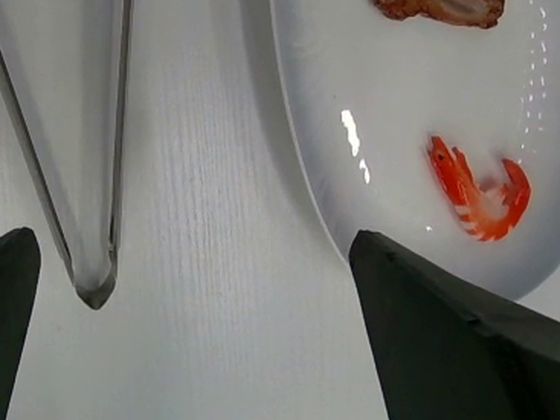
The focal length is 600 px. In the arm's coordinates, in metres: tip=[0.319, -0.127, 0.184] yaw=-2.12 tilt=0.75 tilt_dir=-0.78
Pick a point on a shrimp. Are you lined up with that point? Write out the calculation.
Shrimp: pixel (479, 191)
Spot straight below the gripper: (135, 159)
Offset right in the picture ≈ 0.197 m
Offset up in the picture ≈ -0.020 m
Picture right, in the arm's axes = (cos(yaw), sin(yaw)) = (cos(-2.12), sin(-2.12)) = (-0.522, -0.853)
Picture up, in the arm's axes = (-sin(yaw), cos(yaw)) = (0.853, -0.522)
Move = offset right * picture right + offset up * picture up = 0.197 * (-0.522, -0.853) + (-0.020) * (0.853, -0.522) = (-0.120, -0.158) m
New position = tip + move = (0.319, -0.127) + (-0.120, -0.158) = (0.199, -0.285) m
Length of the move = sqrt((-0.120)^2 + (-0.158)^2) = 0.198 m
Lined up (within 0.02 m)? 0.198 >= 0.02, so no
